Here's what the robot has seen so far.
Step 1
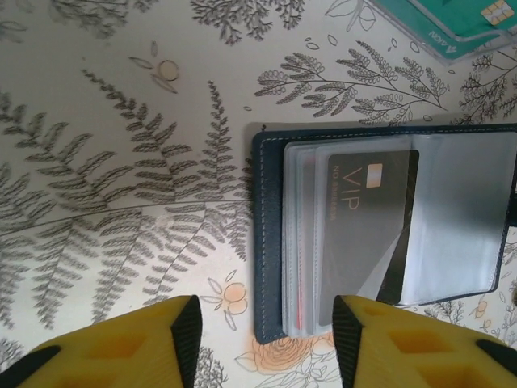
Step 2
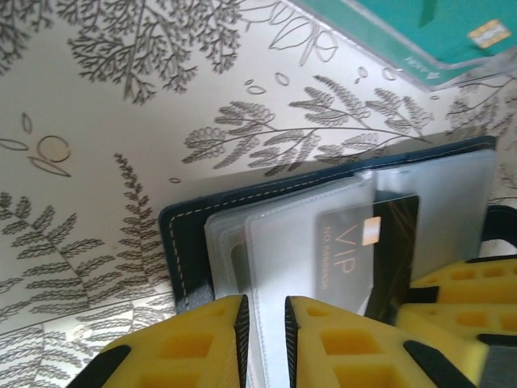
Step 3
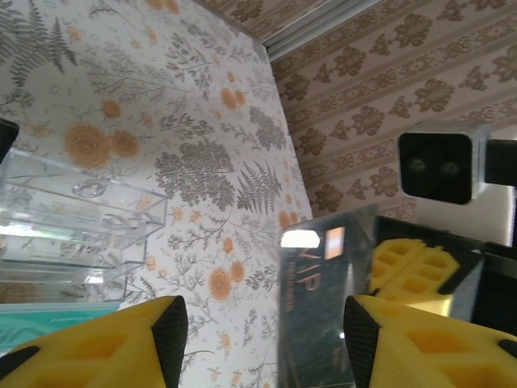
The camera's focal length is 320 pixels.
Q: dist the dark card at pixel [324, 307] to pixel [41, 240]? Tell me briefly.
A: Roughly 23.5 cm.
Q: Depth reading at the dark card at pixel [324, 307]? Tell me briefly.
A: Maybe 11.7 cm.
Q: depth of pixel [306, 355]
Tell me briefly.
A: About 11.9 cm from the camera.
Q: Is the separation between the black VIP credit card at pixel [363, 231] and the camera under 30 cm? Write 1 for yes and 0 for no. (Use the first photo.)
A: 1
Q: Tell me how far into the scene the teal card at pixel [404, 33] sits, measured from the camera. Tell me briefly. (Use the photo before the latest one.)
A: 10.6 cm, roughly.
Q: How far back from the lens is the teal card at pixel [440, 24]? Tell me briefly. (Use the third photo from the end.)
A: Roughly 14.1 cm from the viewpoint.
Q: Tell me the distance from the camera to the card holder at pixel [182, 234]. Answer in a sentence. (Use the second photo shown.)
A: The camera is 10.0 cm from the card holder at pixel [182, 234].
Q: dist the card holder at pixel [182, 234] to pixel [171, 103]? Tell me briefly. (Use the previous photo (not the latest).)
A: ~4.1 cm
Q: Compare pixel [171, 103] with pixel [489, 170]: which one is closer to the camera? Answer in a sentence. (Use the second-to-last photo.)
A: Pixel [171, 103] is nearer the lens.
